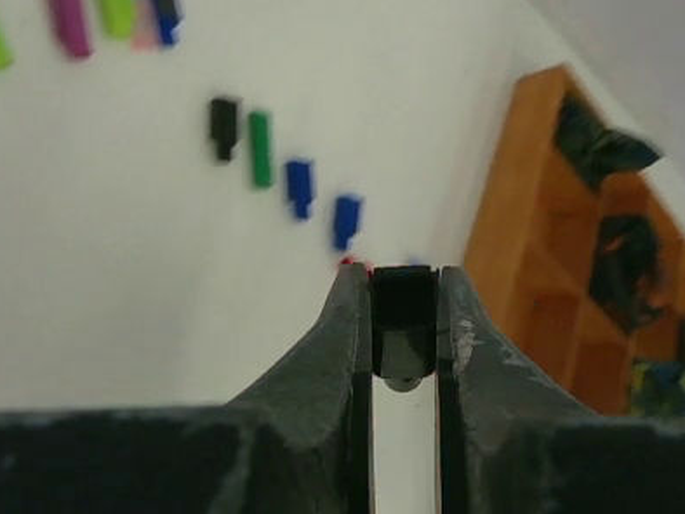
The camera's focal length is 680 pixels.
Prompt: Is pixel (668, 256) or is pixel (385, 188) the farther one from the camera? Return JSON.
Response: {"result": "pixel (668, 256)"}

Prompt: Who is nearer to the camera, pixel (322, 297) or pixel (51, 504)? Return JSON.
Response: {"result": "pixel (51, 504)"}

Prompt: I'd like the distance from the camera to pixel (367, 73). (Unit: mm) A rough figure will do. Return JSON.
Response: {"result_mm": 439}

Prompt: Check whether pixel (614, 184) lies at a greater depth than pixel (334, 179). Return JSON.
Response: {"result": true}

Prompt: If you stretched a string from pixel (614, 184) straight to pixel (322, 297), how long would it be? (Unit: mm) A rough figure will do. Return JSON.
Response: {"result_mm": 349}

